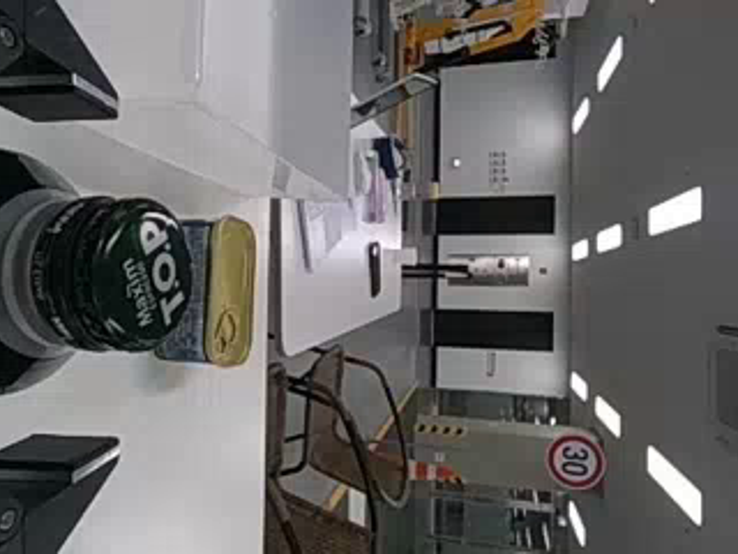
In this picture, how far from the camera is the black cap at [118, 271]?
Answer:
11cm
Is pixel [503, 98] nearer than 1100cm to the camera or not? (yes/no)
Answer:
yes
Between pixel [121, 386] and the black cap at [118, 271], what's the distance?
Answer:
24cm
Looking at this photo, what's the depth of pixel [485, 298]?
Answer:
777cm
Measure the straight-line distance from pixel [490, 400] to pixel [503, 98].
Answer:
462cm
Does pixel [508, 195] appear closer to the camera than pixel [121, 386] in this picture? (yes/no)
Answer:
no
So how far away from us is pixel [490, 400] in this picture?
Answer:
786cm
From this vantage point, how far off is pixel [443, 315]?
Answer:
780cm
